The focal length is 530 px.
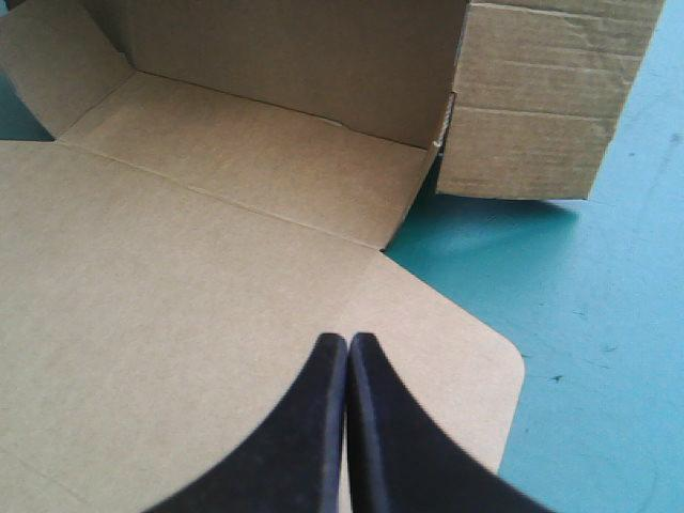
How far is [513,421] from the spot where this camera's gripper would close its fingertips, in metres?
0.17

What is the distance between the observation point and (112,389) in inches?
10.79

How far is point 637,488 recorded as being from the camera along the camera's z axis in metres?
0.23

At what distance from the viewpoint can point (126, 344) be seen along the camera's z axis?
0.29 m

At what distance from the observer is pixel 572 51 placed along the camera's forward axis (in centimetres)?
24.8

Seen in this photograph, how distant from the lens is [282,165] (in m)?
0.37

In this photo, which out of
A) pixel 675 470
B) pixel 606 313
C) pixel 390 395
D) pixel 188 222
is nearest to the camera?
pixel 390 395

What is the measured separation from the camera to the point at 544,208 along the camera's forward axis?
33.8cm

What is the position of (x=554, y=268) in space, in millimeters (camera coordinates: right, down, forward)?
(124, 22, 309)

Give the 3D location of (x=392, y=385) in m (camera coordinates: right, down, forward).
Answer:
(0.009, 0.027, 0.094)

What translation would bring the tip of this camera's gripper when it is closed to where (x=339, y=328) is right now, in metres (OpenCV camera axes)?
(-0.002, 0.021, 0.168)

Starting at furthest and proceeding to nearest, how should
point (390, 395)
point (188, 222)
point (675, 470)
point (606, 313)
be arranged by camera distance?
point (188, 222) > point (606, 313) > point (675, 470) > point (390, 395)

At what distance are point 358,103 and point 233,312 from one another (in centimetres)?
16.7

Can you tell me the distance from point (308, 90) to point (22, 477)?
0.920 ft

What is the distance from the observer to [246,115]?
40.6 cm

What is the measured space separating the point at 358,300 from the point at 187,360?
0.10 m

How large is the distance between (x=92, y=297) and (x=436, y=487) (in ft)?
0.96

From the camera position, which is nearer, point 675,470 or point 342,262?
point 675,470

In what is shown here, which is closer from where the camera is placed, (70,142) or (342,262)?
(342,262)

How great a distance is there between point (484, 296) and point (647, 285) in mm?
90

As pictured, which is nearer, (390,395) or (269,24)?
(390,395)

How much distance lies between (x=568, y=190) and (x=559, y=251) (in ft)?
0.12

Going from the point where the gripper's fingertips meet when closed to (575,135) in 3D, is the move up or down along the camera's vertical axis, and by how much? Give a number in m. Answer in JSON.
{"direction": "up", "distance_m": 0.082}

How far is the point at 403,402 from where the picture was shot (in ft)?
0.29

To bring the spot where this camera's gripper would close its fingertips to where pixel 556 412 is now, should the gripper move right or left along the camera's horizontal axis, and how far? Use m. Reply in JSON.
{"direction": "right", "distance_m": 0.102}

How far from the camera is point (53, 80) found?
384 millimetres

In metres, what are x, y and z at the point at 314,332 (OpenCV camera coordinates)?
(-0.014, 0.056, 0.289)
